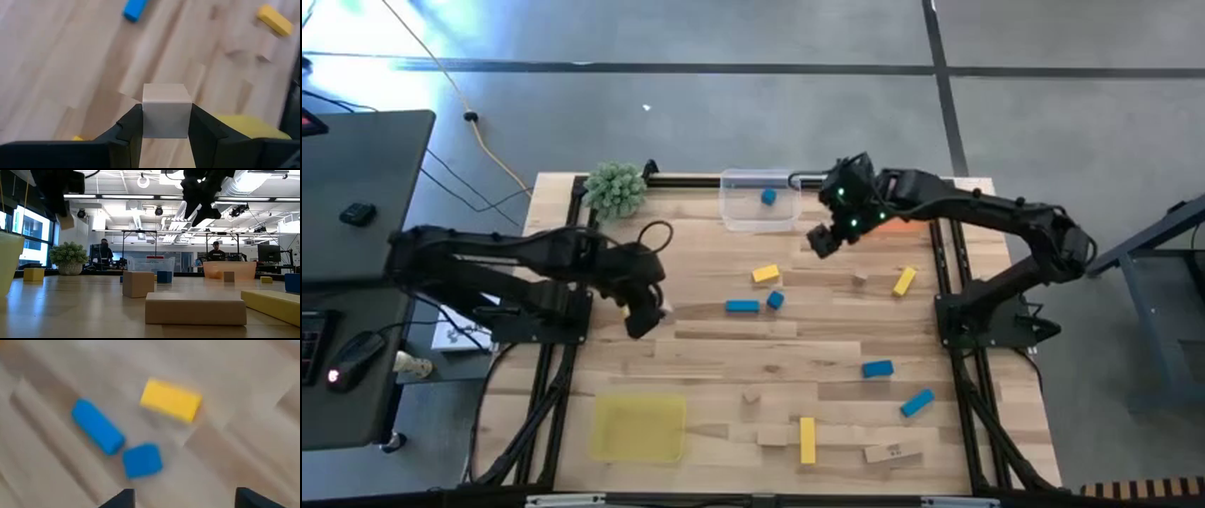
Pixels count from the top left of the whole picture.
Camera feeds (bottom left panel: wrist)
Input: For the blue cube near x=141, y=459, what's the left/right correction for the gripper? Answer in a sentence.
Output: To line the gripper up with the blue cube near x=141, y=459, it needs to move 3.3 cm to the left.
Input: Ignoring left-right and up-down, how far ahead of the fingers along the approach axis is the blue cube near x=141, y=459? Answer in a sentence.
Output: The approach-axis offset between the TCP and the blue cube near x=141, y=459 is 17.3 cm.
